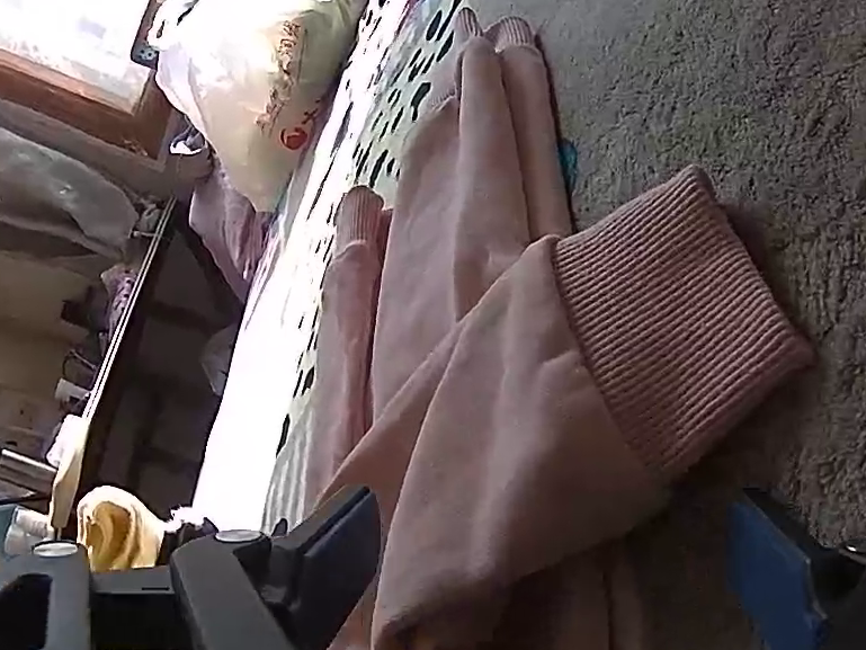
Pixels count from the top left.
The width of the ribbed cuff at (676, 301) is 4cm.
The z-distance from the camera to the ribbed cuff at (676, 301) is 16cm.
